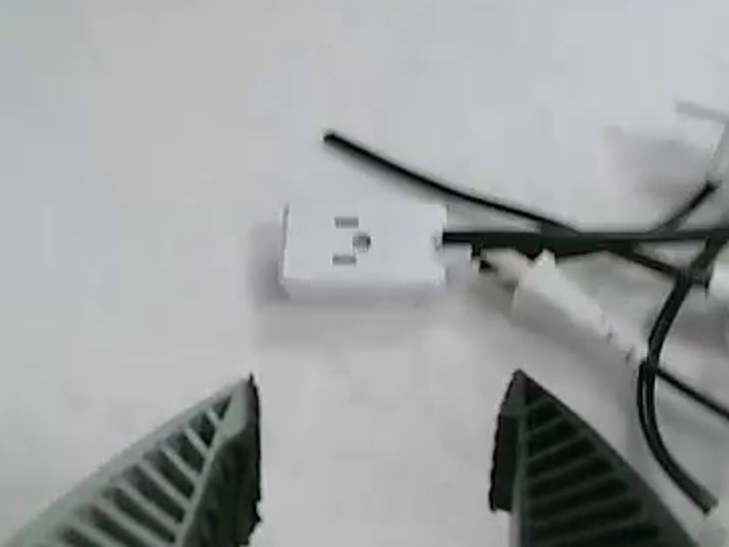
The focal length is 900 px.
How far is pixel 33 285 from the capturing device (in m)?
0.30

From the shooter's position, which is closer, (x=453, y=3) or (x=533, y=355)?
(x=533, y=355)

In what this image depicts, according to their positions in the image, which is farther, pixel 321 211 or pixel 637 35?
pixel 637 35

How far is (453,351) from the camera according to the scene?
0.873ft

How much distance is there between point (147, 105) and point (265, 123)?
1.89 inches

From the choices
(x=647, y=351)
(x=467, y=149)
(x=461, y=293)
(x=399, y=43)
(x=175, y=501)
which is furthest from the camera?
(x=399, y=43)

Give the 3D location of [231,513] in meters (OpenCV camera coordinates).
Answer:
(-0.016, 0.029, 0.110)

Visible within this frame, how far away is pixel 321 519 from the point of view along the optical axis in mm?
251

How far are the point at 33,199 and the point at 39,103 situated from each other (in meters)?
0.04

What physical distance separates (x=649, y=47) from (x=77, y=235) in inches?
8.02

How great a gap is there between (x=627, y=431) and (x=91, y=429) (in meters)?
0.15

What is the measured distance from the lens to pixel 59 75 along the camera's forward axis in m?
0.34

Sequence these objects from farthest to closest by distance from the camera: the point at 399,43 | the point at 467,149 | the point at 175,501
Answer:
the point at 399,43, the point at 467,149, the point at 175,501

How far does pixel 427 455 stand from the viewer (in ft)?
0.83

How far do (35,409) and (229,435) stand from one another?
0.19 metres

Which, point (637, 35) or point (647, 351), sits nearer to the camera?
point (647, 351)

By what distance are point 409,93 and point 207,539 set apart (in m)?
0.23

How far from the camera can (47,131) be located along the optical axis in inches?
13.04

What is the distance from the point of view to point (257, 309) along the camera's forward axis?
0.28m

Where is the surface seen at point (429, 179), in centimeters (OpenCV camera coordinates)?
(2.1, -3.0, 29.1)

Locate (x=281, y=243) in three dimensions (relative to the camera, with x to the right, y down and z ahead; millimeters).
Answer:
(-25, -9, 270)

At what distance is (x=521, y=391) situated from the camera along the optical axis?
123mm

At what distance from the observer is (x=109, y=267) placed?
0.978 feet
